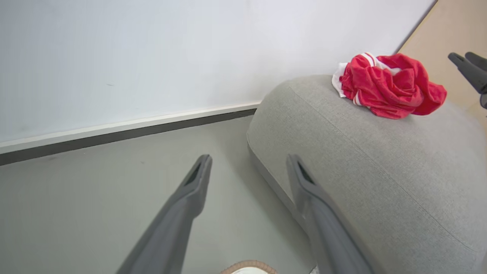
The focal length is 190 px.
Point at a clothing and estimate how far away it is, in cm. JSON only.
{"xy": [387, 86], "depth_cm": 40.0}
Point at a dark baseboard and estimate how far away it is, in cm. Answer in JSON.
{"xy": [132, 131], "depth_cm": 59.6}
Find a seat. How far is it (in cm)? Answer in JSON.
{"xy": [362, 160], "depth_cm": 36.3}
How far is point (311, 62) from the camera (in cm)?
87.3
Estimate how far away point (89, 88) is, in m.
0.441
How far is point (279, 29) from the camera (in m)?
0.631
